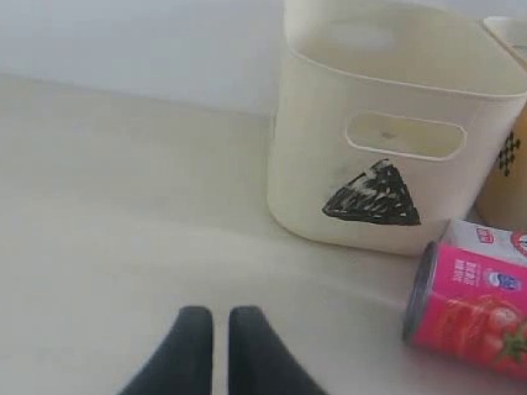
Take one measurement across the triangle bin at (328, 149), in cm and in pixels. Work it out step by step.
True size ≈ 15.6 cm
Edges: (276, 108), (501, 143)
Size in pixels = √((501 − 276)² + (143 − 108)²) = 228 px
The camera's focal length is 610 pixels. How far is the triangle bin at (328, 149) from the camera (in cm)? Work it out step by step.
Distance from the camera = focal length × true size ÷ size in pixels = 610 × 15.6 ÷ 228 = 41.7 cm
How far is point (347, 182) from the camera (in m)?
0.434
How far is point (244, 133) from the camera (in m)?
0.630
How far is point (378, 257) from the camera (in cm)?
46.9
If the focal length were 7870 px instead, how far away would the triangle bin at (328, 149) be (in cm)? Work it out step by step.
Distance from the camera = focal length × true size ÷ size in pixels = 7870 × 15.6 ÷ 228 = 538.5 cm
